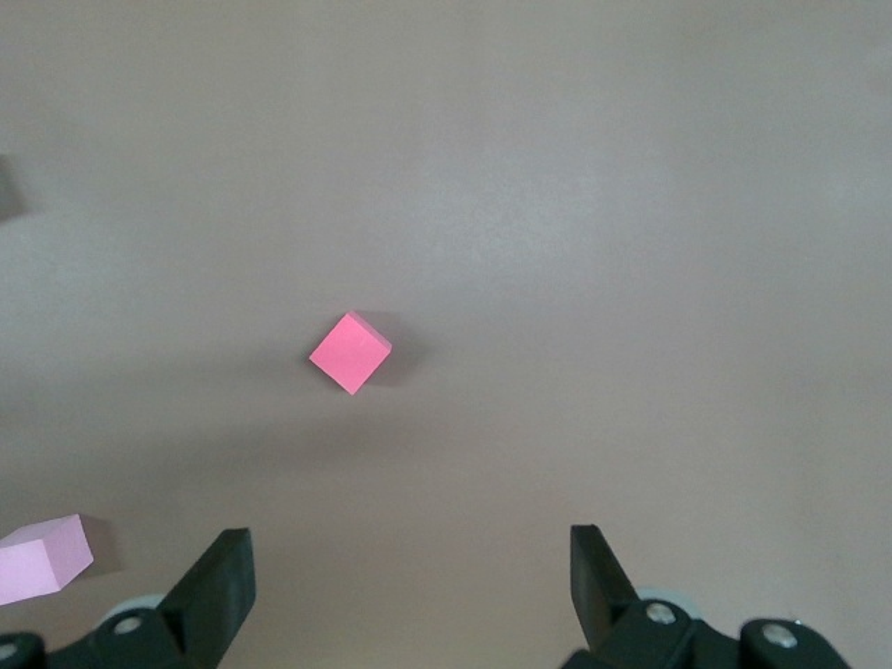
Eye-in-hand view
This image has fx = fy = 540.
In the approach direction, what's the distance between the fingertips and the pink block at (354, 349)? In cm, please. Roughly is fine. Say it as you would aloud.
thirty-nine centimetres
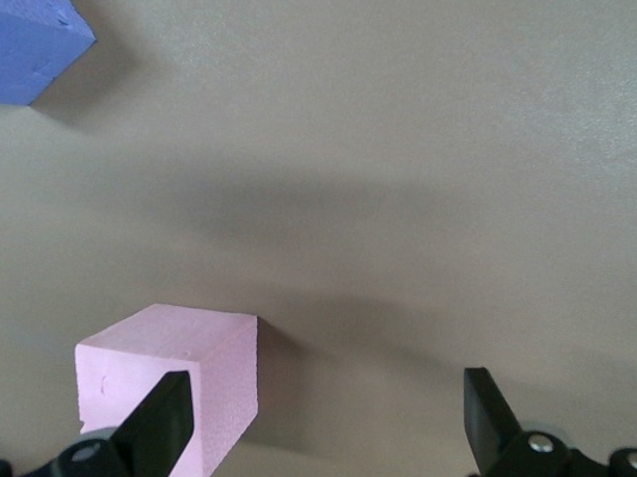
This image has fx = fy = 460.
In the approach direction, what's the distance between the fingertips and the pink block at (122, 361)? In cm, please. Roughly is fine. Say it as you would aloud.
four centimetres
